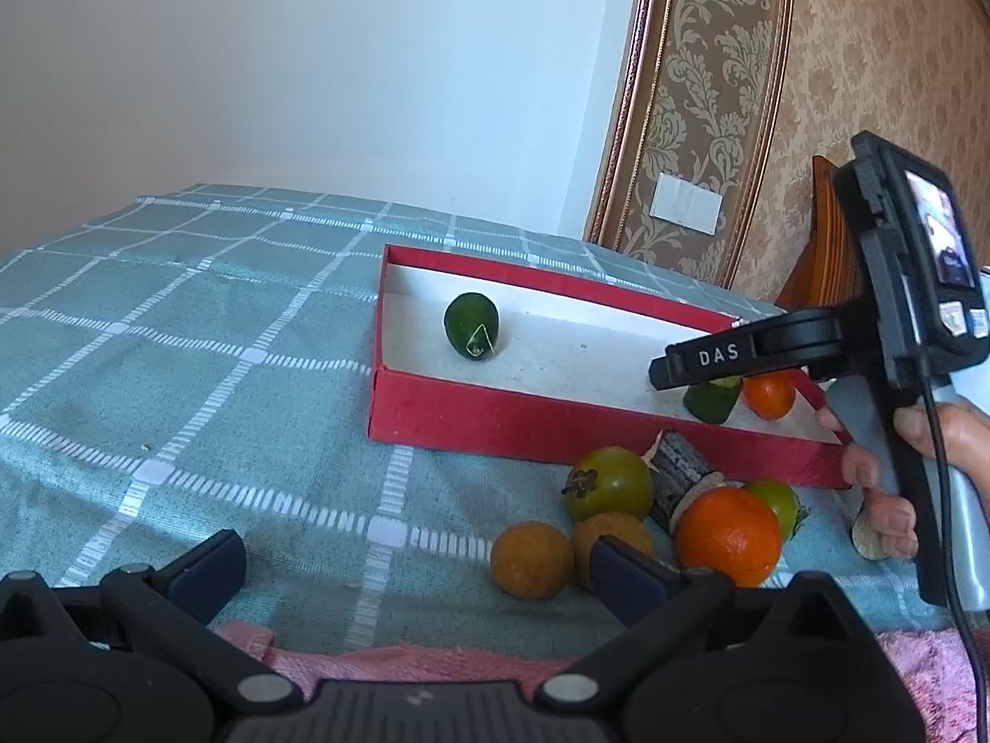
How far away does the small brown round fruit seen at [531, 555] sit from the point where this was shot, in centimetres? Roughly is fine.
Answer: Roughly 15 centimetres.
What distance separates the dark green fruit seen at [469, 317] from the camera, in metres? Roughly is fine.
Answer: I'd say 0.28 metres.
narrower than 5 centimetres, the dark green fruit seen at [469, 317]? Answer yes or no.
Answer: yes
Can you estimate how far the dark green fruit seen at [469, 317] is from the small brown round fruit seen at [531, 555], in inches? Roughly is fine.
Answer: About 6 inches.
